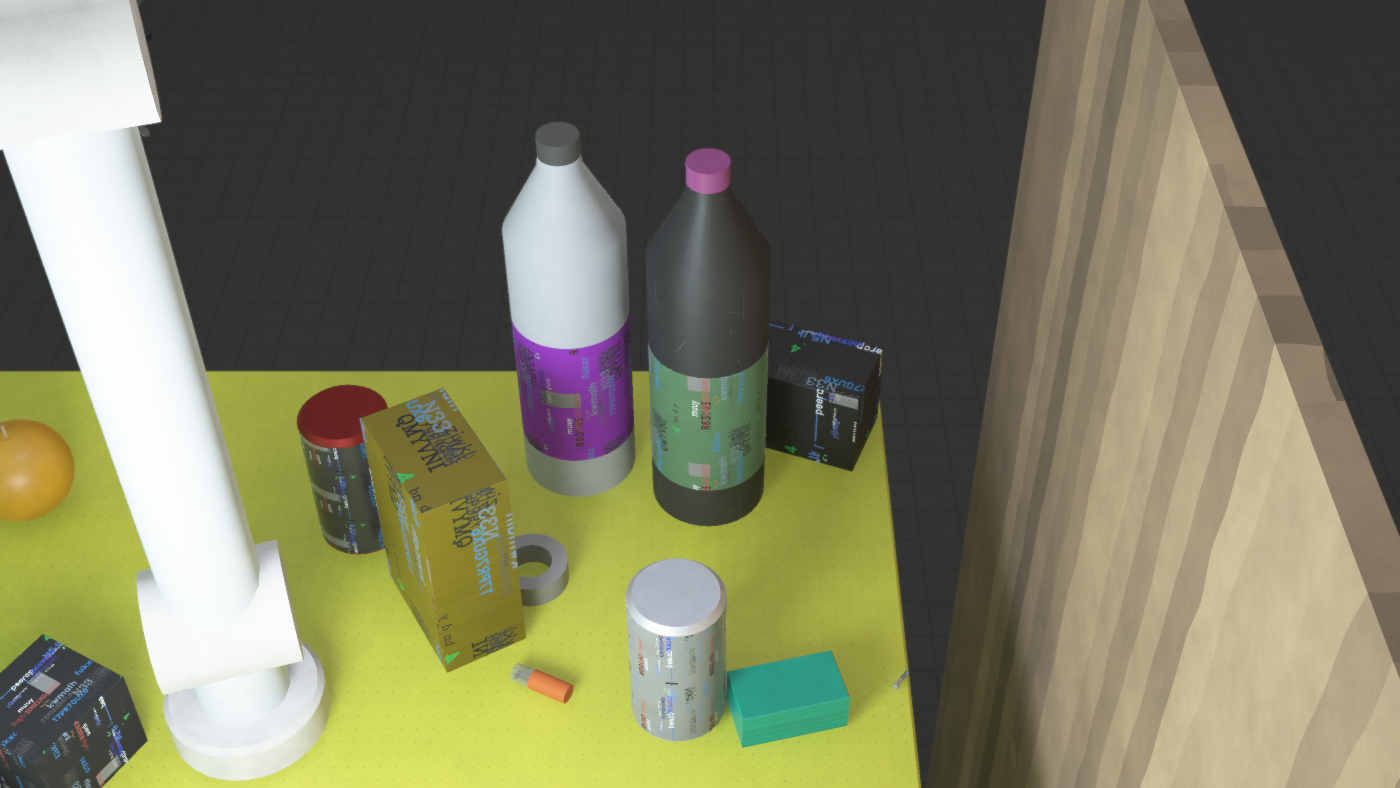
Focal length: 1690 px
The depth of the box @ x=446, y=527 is 111.2 cm.
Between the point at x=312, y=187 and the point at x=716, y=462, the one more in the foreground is the point at x=716, y=462.
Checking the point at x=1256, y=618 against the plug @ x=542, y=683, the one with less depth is the point at x=1256, y=618.
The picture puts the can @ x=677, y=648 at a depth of 108.7 cm.
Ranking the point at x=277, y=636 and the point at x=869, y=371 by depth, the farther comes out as the point at x=869, y=371.
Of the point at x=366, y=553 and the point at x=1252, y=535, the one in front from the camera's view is the point at x=1252, y=535.
